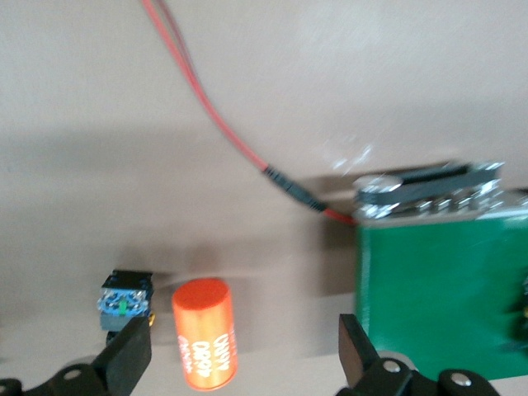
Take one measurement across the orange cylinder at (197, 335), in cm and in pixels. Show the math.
Real span ≈ 4.6 cm
Opposite edges: (177, 338), (234, 330)
Apparent span = √((234 - 177)² + (338 - 330)²) = 58 px
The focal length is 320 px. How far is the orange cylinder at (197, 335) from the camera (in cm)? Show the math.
Distance = focal length · real span / apparent span = 320 · 4.6 / 58 = 25.4 cm
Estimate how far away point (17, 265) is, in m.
0.254
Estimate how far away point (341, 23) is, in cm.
22.7
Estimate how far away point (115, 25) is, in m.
0.210
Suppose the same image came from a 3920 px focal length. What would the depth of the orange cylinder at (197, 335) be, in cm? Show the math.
Distance = focal length · real span / apparent span = 3920 · 4.6 / 58 = 310.9 cm
